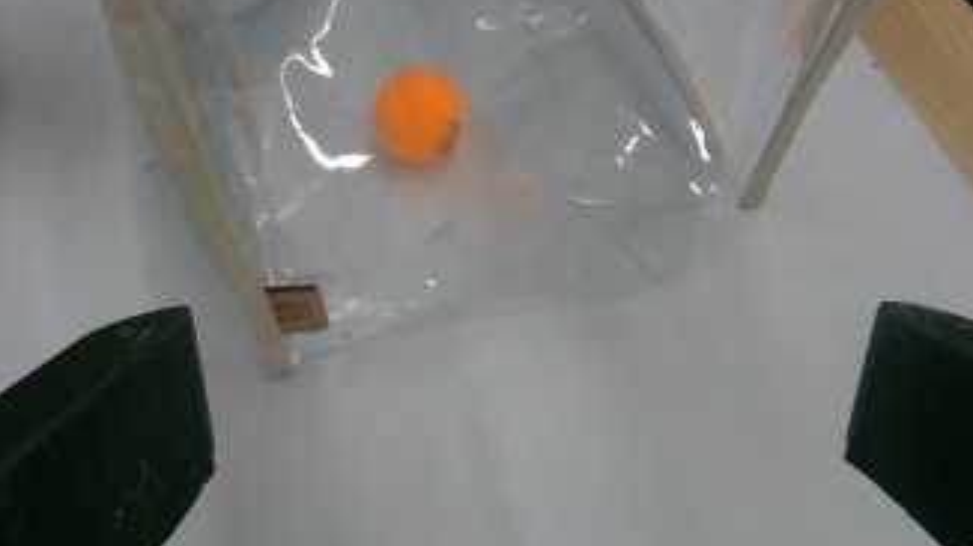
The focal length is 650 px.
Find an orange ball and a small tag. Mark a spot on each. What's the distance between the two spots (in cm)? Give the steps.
Orange ball: pixel (419, 108), depth ≈ 28.2 cm
Small tag: pixel (296, 302), depth ≈ 22.2 cm
Difference across the image ≈ 9.5 cm
Depth difference = 28.2 - 22.2 = 6.0 cm
Total distance = sqrt(difference across the image^2 + depth difference^2) = sqrt(9.5^2 + 6.0^2) = 11.2 cm
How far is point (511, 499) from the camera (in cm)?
24.7
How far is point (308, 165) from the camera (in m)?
0.306
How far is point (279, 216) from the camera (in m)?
0.297
